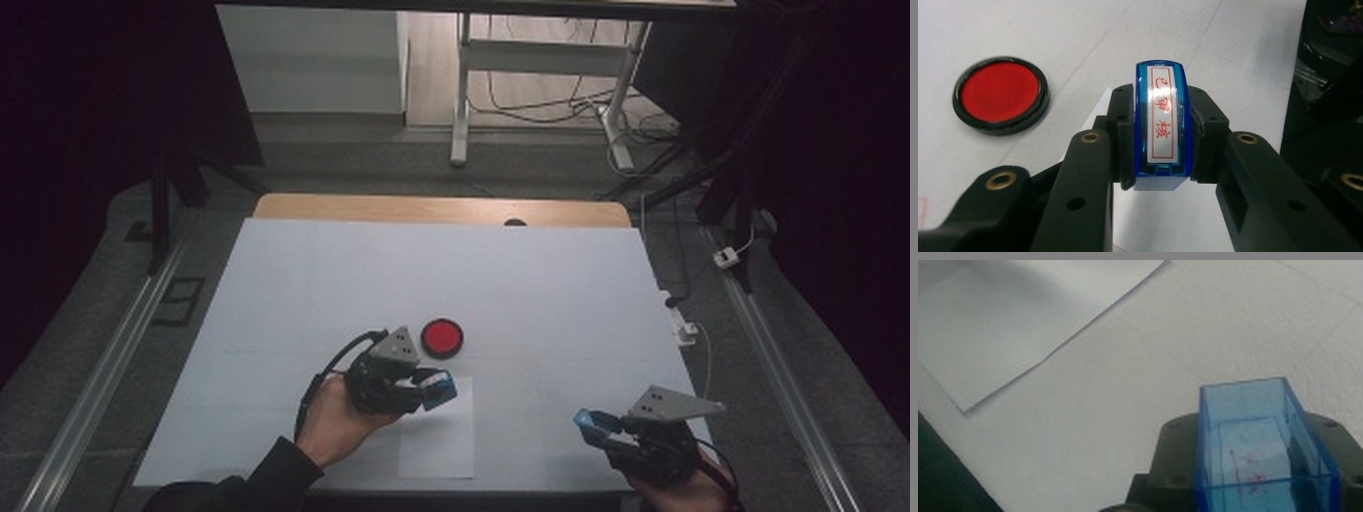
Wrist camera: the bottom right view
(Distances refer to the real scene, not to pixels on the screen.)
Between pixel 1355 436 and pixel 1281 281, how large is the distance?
10.5cm

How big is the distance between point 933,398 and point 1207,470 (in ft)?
0.668

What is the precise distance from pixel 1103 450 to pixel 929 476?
0.287 ft

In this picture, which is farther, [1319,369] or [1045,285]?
[1045,285]

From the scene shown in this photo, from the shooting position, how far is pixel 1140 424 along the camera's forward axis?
0.212 metres

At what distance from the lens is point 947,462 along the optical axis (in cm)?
22.8

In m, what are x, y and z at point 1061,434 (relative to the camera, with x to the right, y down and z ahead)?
(-0.037, 0.024, 0.218)

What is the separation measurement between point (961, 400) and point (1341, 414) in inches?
7.51

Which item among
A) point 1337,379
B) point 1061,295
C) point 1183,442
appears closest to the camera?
point 1183,442

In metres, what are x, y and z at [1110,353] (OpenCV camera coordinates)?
(-0.015, -0.017, 0.241)

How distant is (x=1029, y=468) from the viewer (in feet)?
0.691

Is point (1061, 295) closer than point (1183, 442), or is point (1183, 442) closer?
point (1183, 442)

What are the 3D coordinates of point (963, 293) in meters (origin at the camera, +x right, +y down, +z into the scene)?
(-0.106, -0.056, 0.292)

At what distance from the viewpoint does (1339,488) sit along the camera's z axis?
6.9 cm

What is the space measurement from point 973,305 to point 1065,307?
5.9 centimetres

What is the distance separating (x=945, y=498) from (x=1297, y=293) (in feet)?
0.683

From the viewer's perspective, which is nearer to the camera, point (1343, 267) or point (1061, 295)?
point (1343, 267)

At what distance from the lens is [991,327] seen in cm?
27.0

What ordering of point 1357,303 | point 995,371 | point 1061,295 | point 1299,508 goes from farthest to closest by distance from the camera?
point 1061,295 > point 995,371 > point 1357,303 > point 1299,508

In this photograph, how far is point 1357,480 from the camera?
70 millimetres

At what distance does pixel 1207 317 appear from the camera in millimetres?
242

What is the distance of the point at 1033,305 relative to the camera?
0.273 m

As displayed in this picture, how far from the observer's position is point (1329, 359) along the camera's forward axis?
0.688 ft
